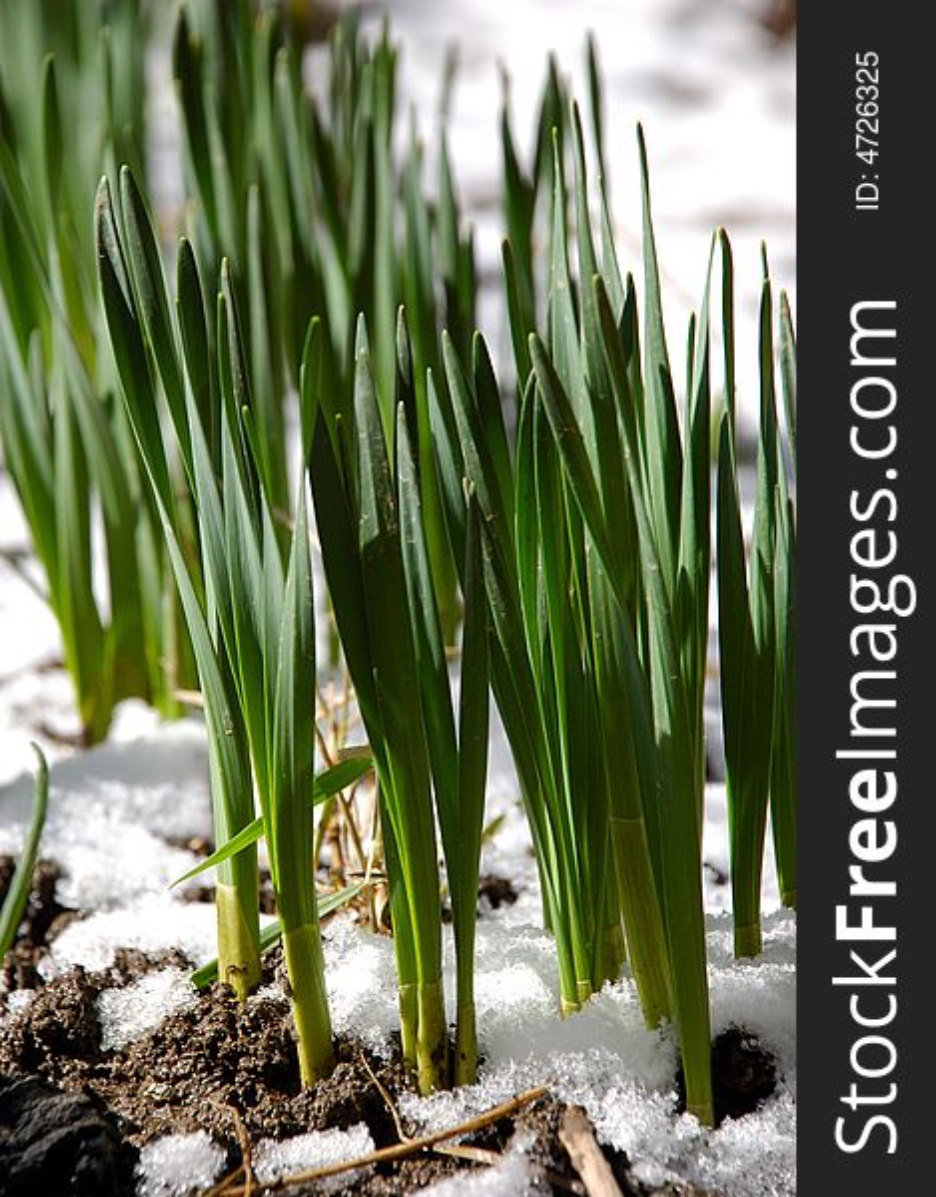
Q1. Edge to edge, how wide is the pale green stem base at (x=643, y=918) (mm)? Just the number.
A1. 8

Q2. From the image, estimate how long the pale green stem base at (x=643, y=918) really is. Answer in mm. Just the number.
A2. 45

